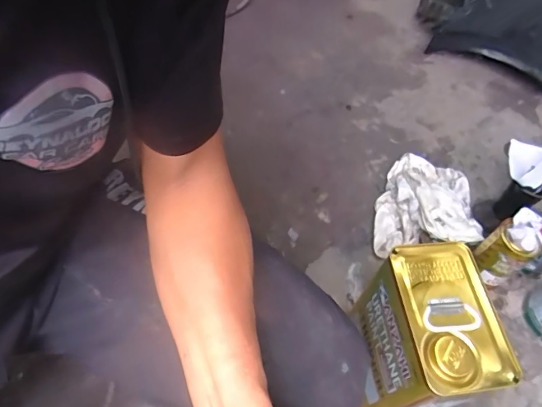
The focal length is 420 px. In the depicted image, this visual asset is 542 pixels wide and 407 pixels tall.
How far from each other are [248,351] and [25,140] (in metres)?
0.217

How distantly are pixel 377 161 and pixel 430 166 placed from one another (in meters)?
0.111

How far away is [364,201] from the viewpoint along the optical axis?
84.5cm

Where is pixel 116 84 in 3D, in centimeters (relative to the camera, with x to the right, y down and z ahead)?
(-10.1, -7.8, 27.5)

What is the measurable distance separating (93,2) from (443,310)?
0.436 m

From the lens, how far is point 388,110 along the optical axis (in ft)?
3.324

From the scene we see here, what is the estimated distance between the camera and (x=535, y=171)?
2.527ft

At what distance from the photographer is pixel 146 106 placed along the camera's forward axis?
301mm

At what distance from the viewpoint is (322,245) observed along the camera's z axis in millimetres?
774

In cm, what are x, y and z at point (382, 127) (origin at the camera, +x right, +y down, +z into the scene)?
(26.3, -17.9, 98.3)

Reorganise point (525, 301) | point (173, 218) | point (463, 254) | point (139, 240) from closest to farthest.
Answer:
1. point (173, 218)
2. point (139, 240)
3. point (463, 254)
4. point (525, 301)

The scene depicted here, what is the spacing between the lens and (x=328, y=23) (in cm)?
125.8

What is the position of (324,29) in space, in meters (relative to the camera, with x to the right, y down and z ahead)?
(0.158, -0.514, 1.236)

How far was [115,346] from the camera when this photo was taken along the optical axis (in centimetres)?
39.4

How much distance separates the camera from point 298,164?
911 mm

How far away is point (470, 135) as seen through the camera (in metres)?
0.975

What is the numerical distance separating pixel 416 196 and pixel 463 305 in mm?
346

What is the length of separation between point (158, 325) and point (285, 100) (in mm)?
747

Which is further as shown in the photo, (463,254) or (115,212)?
(463,254)

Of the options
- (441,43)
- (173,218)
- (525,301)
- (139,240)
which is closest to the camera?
(173,218)

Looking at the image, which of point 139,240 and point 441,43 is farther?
point 441,43

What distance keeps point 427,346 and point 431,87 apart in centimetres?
83.8

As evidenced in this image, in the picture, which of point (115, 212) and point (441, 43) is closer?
point (115, 212)
